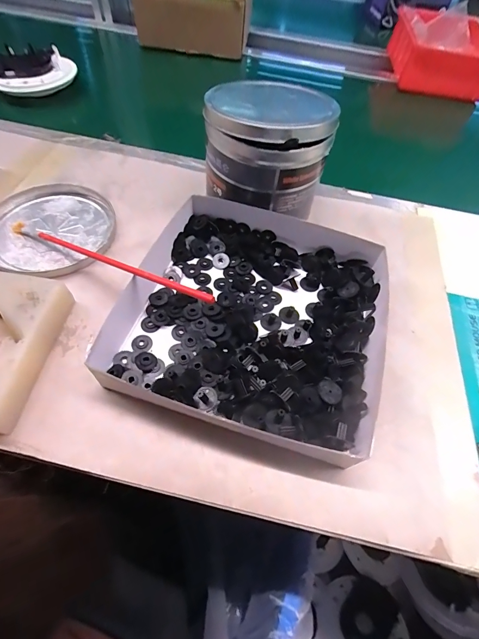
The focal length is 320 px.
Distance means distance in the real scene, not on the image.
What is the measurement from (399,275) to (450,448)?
0.170 m

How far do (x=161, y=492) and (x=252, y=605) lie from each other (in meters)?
0.236

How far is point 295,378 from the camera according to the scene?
248 millimetres

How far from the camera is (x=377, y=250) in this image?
1.011 feet

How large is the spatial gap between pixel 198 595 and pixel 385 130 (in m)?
0.896

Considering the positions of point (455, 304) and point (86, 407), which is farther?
point (455, 304)

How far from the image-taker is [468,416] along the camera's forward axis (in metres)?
0.263

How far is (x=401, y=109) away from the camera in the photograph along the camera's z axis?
2.118 ft

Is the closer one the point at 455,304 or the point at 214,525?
the point at 455,304

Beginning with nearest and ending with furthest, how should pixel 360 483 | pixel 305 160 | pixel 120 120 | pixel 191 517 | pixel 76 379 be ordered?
pixel 360 483 < pixel 76 379 < pixel 305 160 < pixel 191 517 < pixel 120 120

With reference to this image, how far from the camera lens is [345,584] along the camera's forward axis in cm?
50.8

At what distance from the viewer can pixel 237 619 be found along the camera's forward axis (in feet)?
1.257

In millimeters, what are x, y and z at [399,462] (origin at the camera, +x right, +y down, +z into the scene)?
(121, 108, 239)

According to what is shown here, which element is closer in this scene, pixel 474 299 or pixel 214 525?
pixel 474 299

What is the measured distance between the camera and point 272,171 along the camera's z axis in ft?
0.957

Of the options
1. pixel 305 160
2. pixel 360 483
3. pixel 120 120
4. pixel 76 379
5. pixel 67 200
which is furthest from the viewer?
pixel 120 120

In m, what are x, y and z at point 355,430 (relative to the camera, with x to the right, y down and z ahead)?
(0.084, 0.080, 0.227)

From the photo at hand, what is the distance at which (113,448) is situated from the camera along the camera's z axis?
23.1cm

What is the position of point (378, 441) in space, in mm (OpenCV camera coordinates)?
(107, 94, 243)

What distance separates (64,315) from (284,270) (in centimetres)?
21.3

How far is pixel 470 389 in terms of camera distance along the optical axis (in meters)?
0.276

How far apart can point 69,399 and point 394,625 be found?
56.6cm

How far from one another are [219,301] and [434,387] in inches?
8.06
